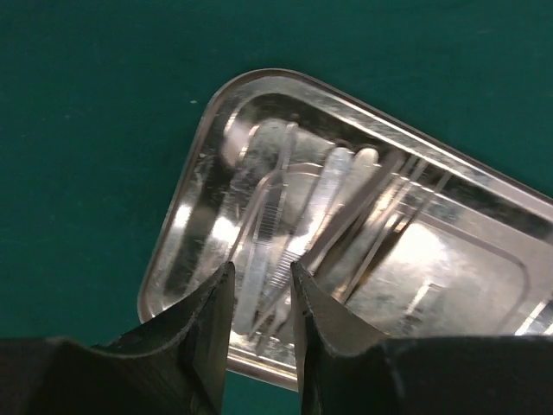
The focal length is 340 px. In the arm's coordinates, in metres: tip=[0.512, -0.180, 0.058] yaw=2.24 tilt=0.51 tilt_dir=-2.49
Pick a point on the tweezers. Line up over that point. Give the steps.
Tweezers: at (252, 207)
Spot straight below the gripper: (265, 234)
Gap right in the image ≈ -0.007 m
Gap up in the image ≈ 0.016 m
Image right, in the arm's axes = (cos(yaw), sin(yaw)) = (cos(2.24), sin(2.24)) = (-0.620, 0.784)
Image up, in the arm's axes = (-sin(yaw), cos(yaw)) = (-0.784, -0.620)
Move = gap right × image right + gap up × image up = -0.007 × (-0.620, 0.784) + 0.016 × (-0.784, -0.620) = (-0.008, -0.015) m
Target = tip + move = (0.512, -0.180) + (-0.008, -0.015) = (0.504, -0.195) m
Distance to move = √((-0.008)² + (-0.015)²) = 0.017 m
Lined up to begin with (within 0.02 m)? 0.017 < 0.02, so yes
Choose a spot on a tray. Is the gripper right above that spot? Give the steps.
Tray: at (467, 259)
Spot straight below the gripper: (265, 234)
Gap right in the image ≈ 0.115 m
Gap up in the image ≈ -0.016 m
Image right, in the arm's axes = (cos(yaw), sin(yaw)) = (cos(2.24), sin(2.24)) = (-0.620, 0.784)
Image up, in the arm's axes = (-sin(yaw), cos(yaw)) = (-0.784, -0.620)
Move = gap right × image right + gap up × image up = 0.115 × (-0.620, 0.784) + (-0.016) × (-0.784, -0.620) = (-0.059, 0.100) m
Target = tip + move = (0.512, -0.180) + (-0.059, 0.100) = (0.453, -0.080) m
Distance to move = √((-0.059)² + 0.100²) = 0.116 m
Lined up (within 0.02 m)? 0.116 ≥ 0.02, so no
